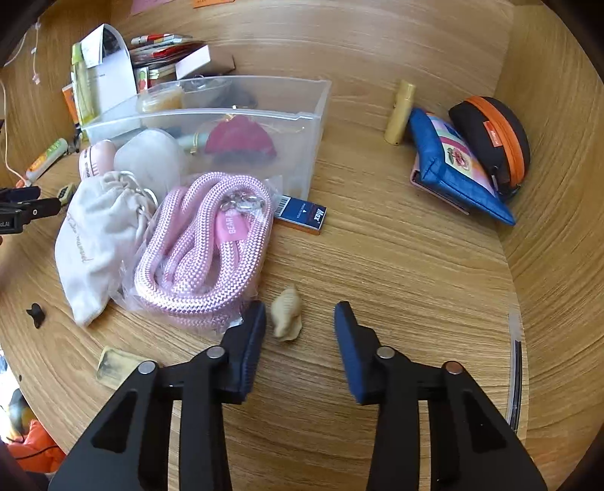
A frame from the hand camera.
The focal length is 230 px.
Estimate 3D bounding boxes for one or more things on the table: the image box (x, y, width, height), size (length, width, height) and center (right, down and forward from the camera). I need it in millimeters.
pink rope leash: [134, 172, 139, 157], [108, 73, 29], [-57, -1, 137] mm

